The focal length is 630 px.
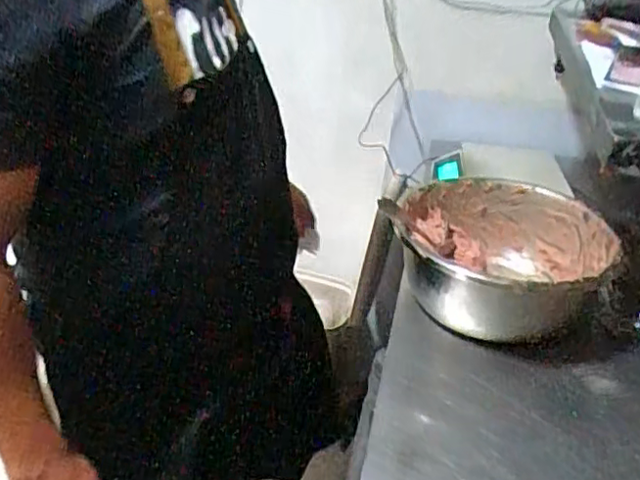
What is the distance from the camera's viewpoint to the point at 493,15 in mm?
1338

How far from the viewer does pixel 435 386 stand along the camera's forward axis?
82.5 cm

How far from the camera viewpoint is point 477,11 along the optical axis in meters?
1.32

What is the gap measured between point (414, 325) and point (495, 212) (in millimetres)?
234

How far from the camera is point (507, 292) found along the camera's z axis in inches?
29.50

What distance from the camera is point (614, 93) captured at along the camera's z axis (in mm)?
736

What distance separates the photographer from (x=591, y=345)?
2.598 ft

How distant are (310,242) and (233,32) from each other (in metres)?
0.61

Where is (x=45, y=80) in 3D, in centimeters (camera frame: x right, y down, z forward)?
(-29.2, -16.9, 66.5)

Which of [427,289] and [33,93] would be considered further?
[427,289]

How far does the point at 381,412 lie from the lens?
855 mm

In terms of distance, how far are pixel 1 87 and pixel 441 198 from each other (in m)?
0.60

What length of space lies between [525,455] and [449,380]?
0.16m

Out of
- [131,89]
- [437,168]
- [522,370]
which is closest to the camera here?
[131,89]

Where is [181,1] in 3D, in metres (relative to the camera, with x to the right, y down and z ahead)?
(-0.153, -0.263, 0.691)

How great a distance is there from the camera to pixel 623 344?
80.2cm

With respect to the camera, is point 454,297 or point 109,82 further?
point 454,297

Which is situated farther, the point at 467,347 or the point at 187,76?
the point at 467,347

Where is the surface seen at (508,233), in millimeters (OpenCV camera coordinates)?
(297, -10, 985)

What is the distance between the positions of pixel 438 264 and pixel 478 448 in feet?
0.69

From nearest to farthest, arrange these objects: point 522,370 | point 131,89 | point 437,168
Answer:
point 131,89 → point 522,370 → point 437,168

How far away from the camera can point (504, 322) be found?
789 mm

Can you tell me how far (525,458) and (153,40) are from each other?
59.1 cm
